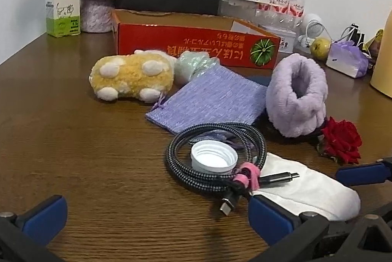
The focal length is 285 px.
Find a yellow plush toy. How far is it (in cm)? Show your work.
Pixel: (130, 78)
Opposite edges: (90, 73), (174, 78)
Apparent size = sqrt((174 - 90)^2 + (78 - 73)^2) = 84 px
Physical size: about 10.3 cm
Depth = focal length * physical size / apparent size = 285 * 10.3 / 84 = 34.9 cm
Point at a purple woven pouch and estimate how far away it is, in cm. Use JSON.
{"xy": [210, 101], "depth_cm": 33.6}
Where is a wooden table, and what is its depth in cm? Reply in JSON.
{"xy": [14, 140], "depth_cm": 26.3}
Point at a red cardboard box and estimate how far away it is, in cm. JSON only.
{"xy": [193, 43], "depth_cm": 49.6}
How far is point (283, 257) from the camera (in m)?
0.068
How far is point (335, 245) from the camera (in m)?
0.079
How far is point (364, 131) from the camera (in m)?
0.347
